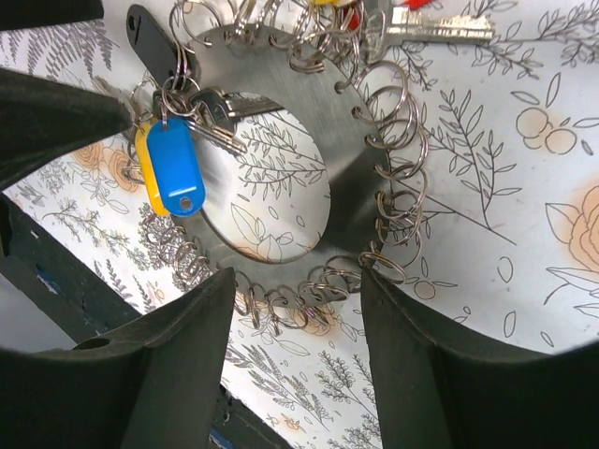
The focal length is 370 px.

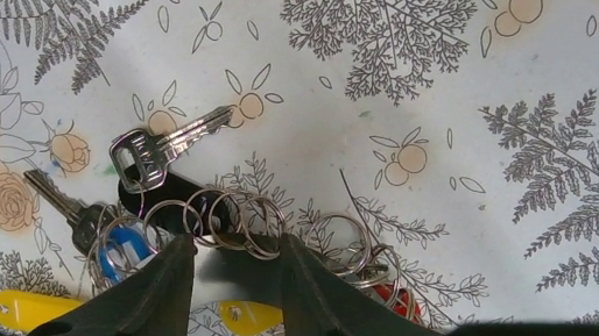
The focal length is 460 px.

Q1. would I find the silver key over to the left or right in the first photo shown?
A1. right

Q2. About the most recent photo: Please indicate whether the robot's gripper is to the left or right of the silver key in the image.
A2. right

